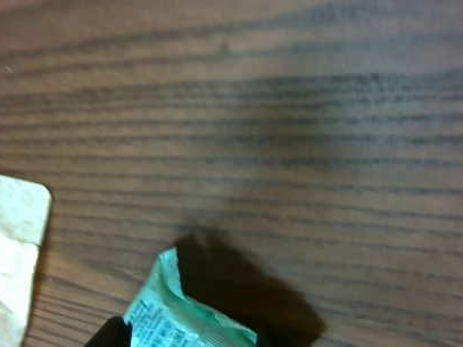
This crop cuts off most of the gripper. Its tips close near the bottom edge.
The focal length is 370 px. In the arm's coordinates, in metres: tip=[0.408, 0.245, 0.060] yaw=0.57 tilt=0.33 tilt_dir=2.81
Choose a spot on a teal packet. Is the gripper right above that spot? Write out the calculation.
Teal packet: at (191, 346)
Where the gripper would land: (235, 259)
Error right in the image ≈ -0.010 m
Error up in the image ≈ -0.022 m
Image right, in the arm's axes = (cos(yaw), sin(yaw)) = (cos(0.57), sin(0.57)) = (0.842, 0.540)
Image up, in the arm's axes = (-sin(yaw), cos(yaw)) = (-0.540, 0.842)
Move = error right × image right + error up × image up = -0.010 × (0.842, 0.540) + (-0.022) × (-0.540, 0.842) = (0.003, -0.024) m
Goal = tip + move = (0.408, 0.245) + (0.003, -0.024) = (0.411, 0.221) m
Length of the move = √(0.003² + (-0.024)²) = 0.024 m
Lined up (within 0.02 m)? 0.024 ≥ 0.02, so no
